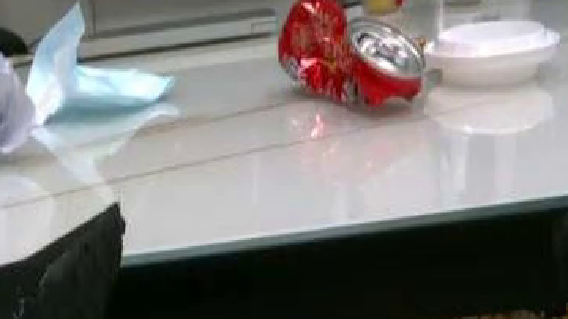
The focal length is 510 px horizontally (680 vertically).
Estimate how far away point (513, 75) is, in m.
0.35
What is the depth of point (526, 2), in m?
0.72
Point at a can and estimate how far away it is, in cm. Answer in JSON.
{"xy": [388, 63], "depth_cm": 31.1}
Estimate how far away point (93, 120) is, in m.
0.39
